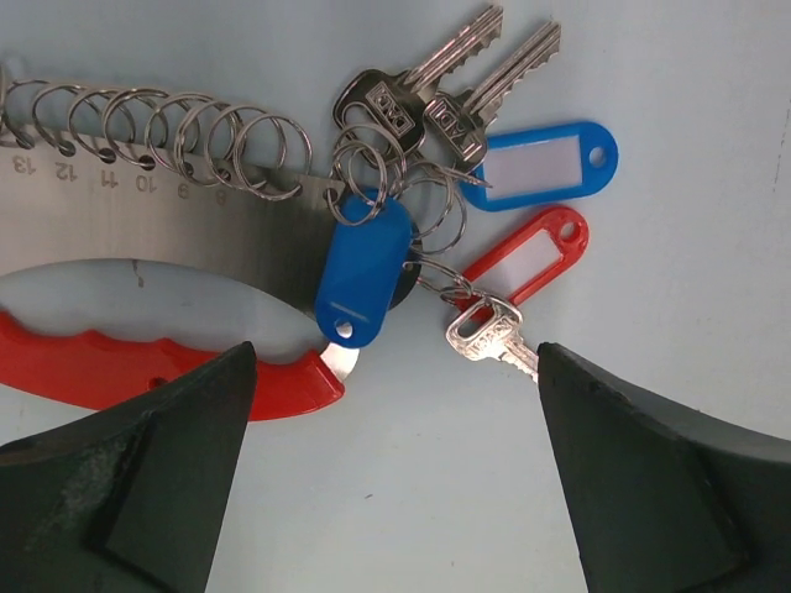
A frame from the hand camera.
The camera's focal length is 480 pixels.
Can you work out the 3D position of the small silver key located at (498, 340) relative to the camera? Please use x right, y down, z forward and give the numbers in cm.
(3.4, 1.4, 16.7)

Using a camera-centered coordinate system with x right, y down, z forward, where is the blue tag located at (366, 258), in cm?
(-0.9, -1.2, 13.7)

